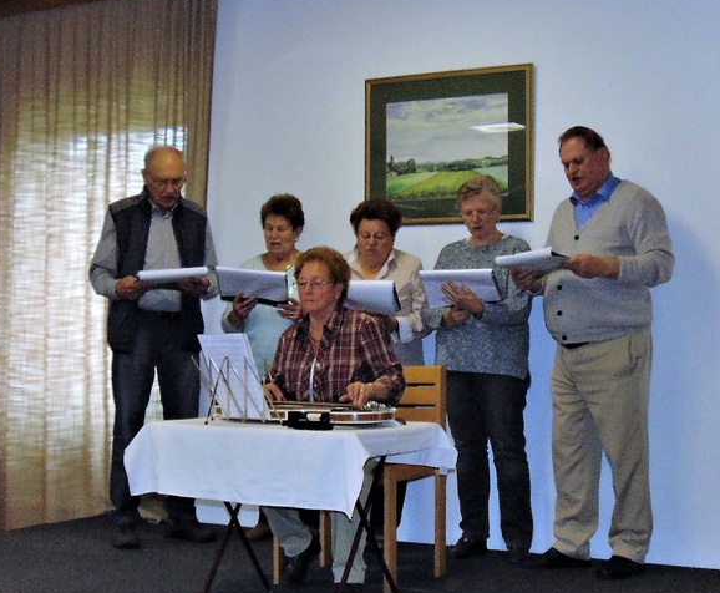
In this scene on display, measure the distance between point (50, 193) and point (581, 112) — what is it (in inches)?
117

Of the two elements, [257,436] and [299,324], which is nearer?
[257,436]

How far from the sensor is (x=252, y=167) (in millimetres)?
5254

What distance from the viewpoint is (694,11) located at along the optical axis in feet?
14.1

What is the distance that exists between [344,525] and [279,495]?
550 mm

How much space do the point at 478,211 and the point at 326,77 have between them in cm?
132

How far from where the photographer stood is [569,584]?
3659mm

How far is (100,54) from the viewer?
18.3 feet

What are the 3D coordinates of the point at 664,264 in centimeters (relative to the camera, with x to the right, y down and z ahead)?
(114, -12, 380)

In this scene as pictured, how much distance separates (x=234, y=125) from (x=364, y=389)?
2640 millimetres

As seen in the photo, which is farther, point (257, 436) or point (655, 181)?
point (655, 181)

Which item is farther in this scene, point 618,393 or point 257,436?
point 618,393

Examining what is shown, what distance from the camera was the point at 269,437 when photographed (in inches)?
110

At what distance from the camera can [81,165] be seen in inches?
222

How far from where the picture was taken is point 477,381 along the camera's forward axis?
4.24 metres

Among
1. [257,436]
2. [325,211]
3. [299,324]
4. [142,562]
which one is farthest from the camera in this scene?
[325,211]

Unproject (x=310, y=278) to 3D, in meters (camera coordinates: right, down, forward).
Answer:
(-0.16, -0.06, 3.36)

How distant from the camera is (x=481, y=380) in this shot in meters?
4.22

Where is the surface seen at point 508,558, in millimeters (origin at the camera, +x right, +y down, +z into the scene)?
(597, 1051, 4081)

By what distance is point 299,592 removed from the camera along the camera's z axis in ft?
11.7

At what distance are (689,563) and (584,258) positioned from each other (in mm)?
1413

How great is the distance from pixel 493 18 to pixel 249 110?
1356 millimetres

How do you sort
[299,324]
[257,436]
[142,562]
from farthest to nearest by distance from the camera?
1. [142,562]
2. [299,324]
3. [257,436]
